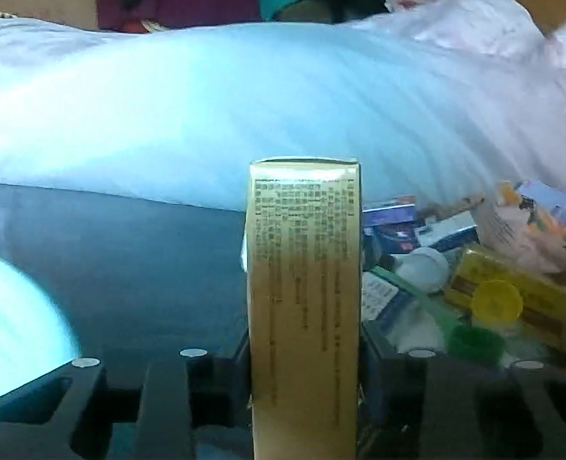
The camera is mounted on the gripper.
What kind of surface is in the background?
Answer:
Dark blue-grey fabric, perhaps a bed
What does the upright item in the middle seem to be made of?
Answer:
Thin cardboard
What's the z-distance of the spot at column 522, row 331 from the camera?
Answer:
About 299 millimeters.
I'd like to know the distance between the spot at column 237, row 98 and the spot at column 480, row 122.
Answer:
Close to 277 millimeters.
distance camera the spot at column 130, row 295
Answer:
Maybe 394 millimeters.
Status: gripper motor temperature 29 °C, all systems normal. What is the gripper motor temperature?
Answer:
29 °C
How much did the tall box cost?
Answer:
I can't tell its price from the photo.
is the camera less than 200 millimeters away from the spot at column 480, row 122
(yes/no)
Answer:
No.
